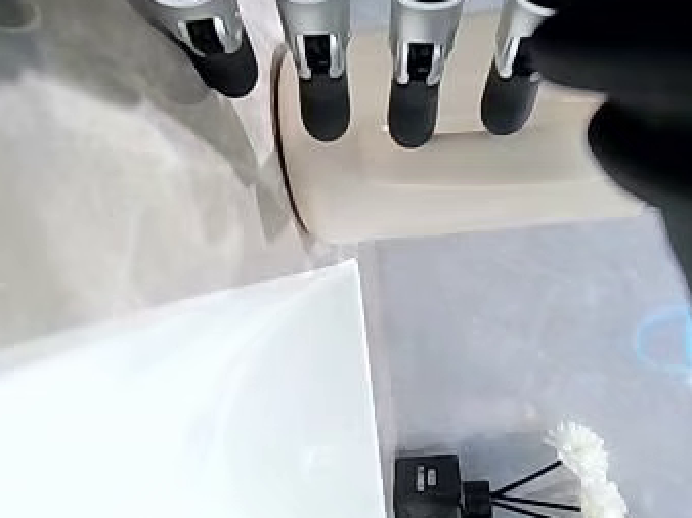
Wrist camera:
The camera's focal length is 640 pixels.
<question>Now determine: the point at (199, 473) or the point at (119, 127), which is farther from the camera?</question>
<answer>the point at (199, 473)</answer>
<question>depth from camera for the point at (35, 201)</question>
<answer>93 mm</answer>
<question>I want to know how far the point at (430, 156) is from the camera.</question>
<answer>217 mm</answer>
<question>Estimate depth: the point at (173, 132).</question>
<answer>138 mm</answer>
